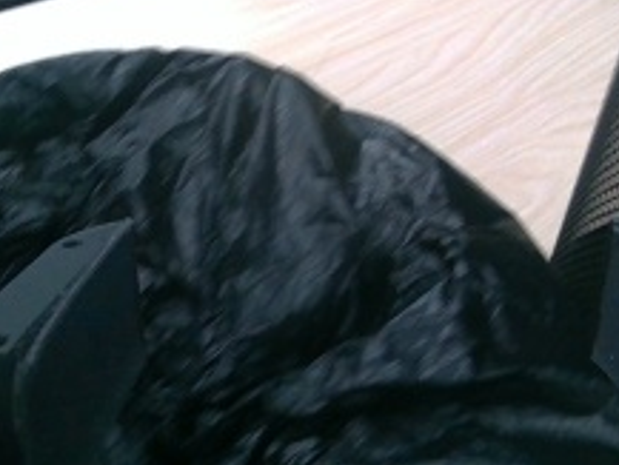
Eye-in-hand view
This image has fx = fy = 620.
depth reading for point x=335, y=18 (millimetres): 468
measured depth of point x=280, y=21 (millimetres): 461
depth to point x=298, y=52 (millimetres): 430
